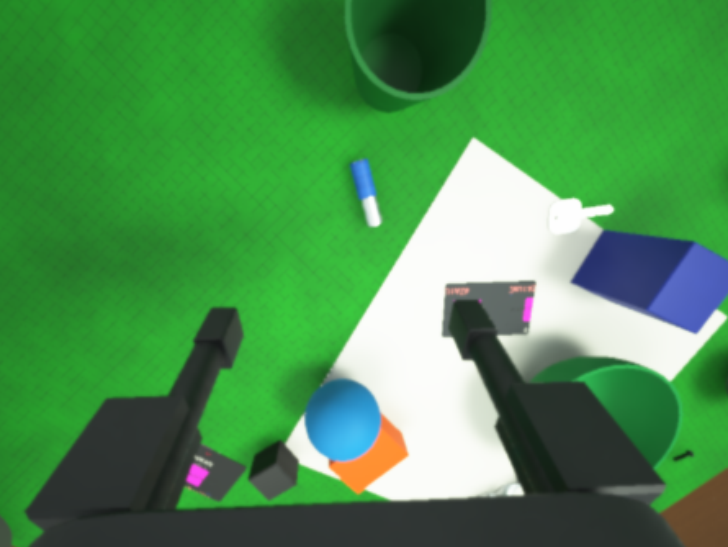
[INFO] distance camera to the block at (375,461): 0.293 m
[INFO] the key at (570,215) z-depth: 0.287 m
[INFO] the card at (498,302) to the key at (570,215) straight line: 0.094 m
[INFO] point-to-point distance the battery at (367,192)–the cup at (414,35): 0.110 m
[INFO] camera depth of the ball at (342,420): 0.243 m
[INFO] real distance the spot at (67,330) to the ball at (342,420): 0.247 m
